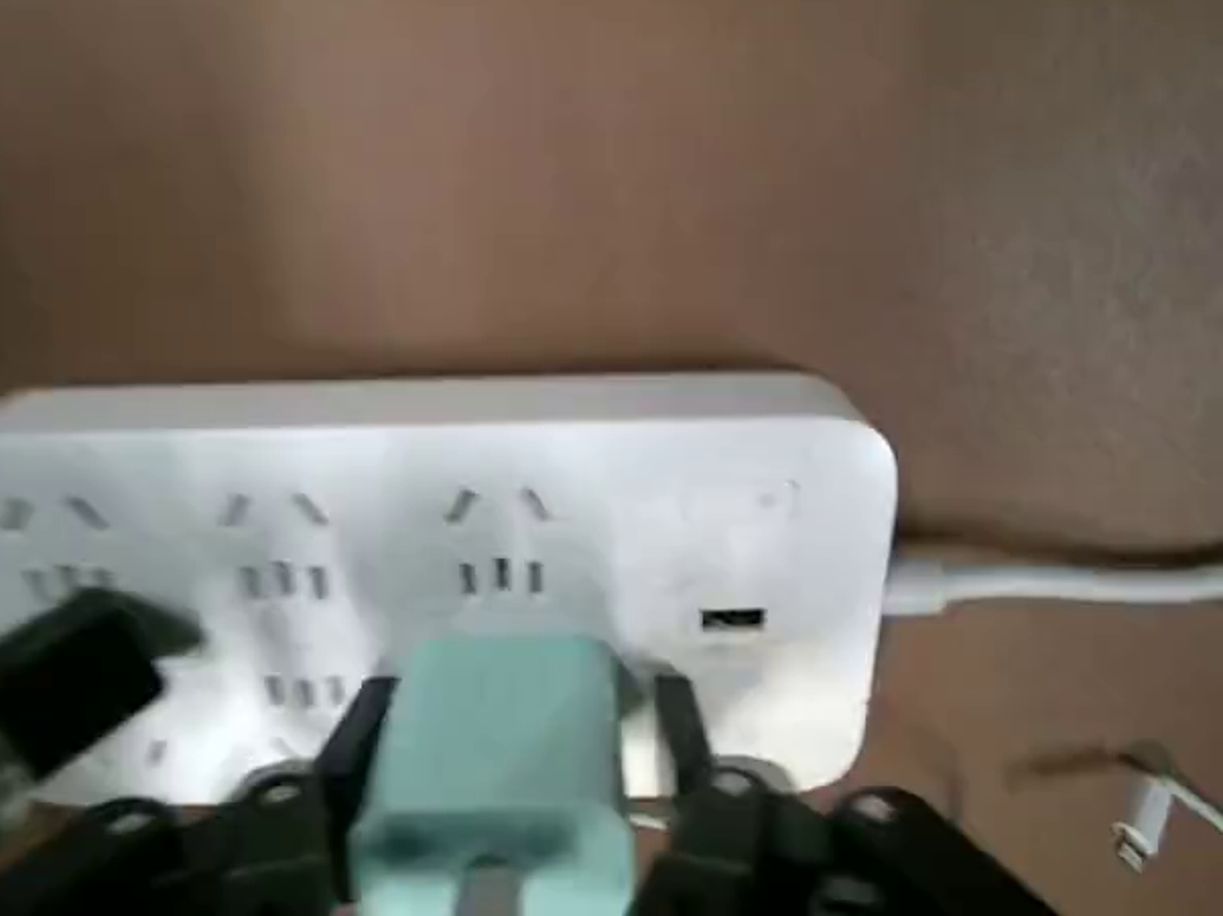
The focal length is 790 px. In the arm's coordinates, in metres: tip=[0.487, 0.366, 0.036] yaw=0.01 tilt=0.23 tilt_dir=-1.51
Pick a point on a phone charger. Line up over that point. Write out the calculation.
Phone charger: pixel (500, 762)
Where the gripper would land: (532, 707)
Gap right in the image ≈ -0.003 m
Gap up in the image ≈ 0.019 m (measured in the arm's xy plane; from this camera angle, the point appears below the landing spot)
Image right, in the arm's axes = (cos(yaw), sin(yaw)) = (cos(0.01), sin(0.01)) = (1.000, 0.010)
Image up, in the arm's axes = (-sin(yaw), cos(yaw)) = (-0.010, 1.000)
Move = gap right × image right + gap up × image up = -0.003 × (1.000, 0.010) + 0.019 × (-0.010, 1.000) = (-0.003, 0.019) m
Goal = tip + move = (0.487, 0.366) + (-0.003, 0.019) = (0.484, 0.385) m
Distance to move = √((-0.003)² + 0.019²) = 0.019 m
Lined up before the move (within 0.02 m)? 0.019 < 0.02, so yes
